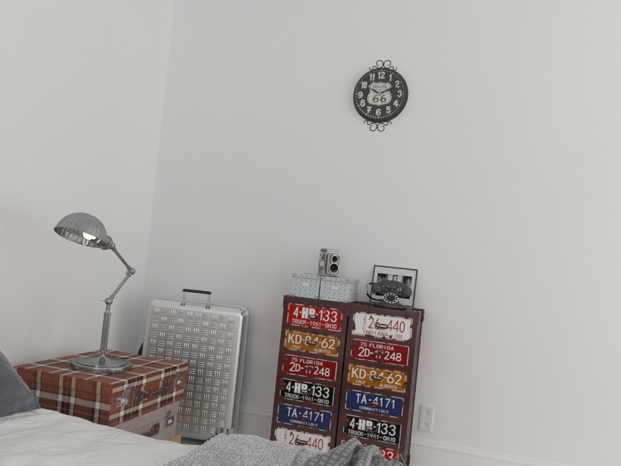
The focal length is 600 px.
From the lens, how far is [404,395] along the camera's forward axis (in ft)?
10.3

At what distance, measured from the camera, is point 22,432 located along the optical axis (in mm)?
1756

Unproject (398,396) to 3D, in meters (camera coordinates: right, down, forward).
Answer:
(0.46, 0.86, 3.14)

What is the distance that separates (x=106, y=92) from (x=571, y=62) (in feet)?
8.46

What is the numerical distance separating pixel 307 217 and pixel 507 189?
3.82ft

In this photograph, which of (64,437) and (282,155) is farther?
(282,155)

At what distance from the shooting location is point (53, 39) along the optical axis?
299 cm

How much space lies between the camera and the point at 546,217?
326cm

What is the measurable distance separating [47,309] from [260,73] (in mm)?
1881

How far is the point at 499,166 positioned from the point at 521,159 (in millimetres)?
118

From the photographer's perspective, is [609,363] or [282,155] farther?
[282,155]

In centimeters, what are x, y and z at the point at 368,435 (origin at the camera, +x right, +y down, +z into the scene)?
(31, 107, 317)

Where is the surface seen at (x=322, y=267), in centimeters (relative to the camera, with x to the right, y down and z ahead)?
(7, 20, 342)

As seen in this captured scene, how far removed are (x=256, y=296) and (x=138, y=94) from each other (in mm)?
1435

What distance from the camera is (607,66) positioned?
322cm

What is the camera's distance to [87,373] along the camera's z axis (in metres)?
2.63

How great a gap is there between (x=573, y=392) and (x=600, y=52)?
1.82 meters

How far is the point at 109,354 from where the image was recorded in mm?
3103

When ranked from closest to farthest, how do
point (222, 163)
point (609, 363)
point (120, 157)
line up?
point (609, 363) < point (120, 157) < point (222, 163)

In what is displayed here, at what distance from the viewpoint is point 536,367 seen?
3.22m

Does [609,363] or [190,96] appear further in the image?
[190,96]

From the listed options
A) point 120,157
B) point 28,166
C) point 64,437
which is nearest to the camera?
point 64,437

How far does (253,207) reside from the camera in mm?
3757
